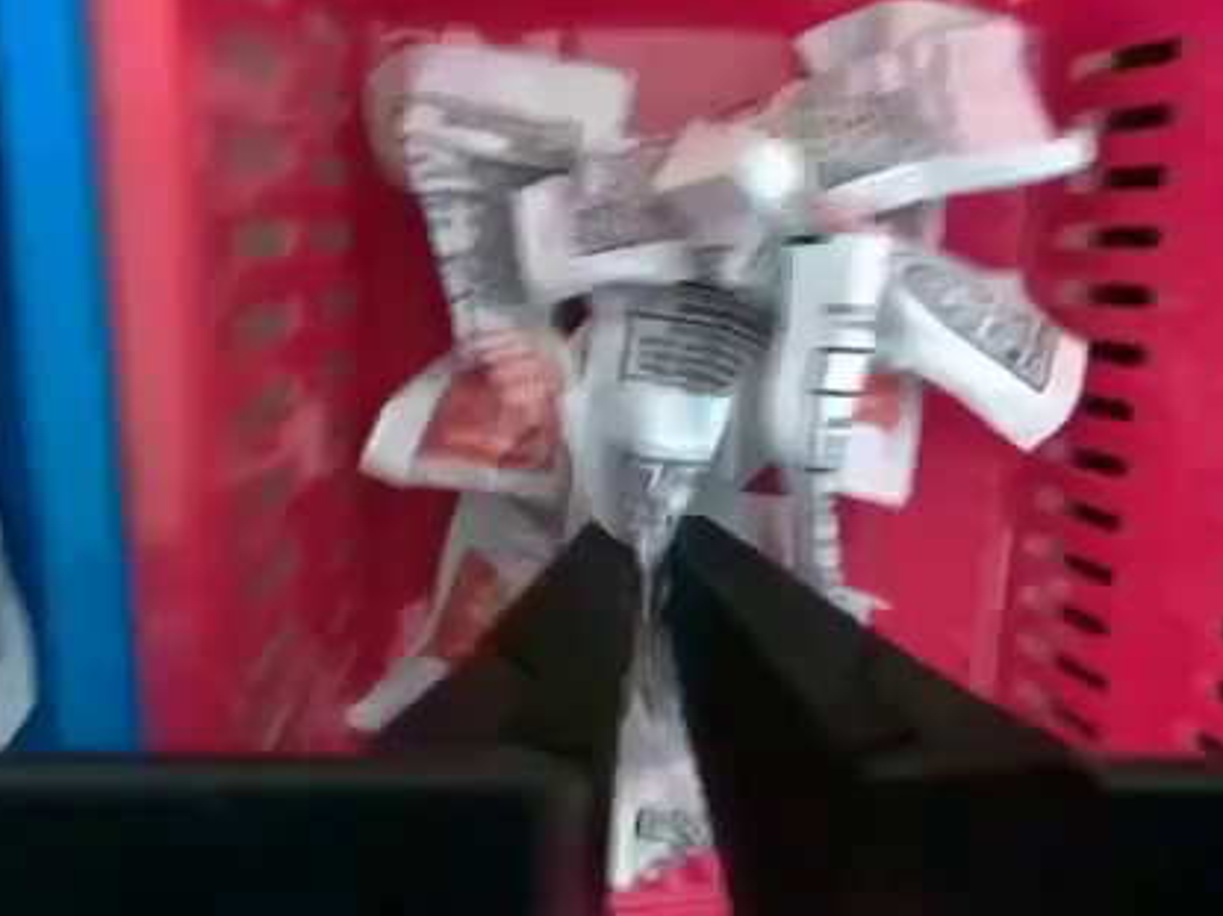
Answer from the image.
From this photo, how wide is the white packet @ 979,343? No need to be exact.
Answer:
15 millimetres
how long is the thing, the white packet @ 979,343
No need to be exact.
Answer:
27 millimetres
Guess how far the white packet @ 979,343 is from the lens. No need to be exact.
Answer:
111 millimetres
